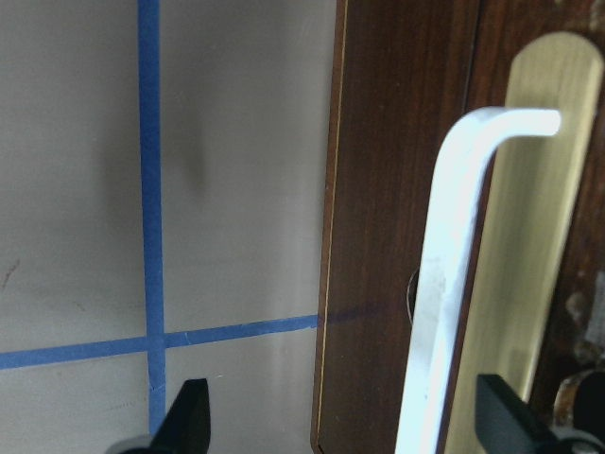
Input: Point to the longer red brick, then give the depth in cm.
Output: no longer red brick visible
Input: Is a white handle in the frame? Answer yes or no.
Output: yes
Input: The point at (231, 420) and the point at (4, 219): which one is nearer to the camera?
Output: point at (4, 219)
